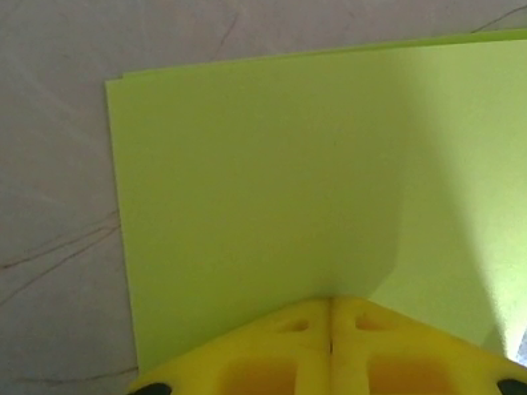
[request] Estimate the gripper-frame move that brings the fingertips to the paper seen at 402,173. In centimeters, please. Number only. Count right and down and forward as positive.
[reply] (+1.2, -2.8, +0.6)
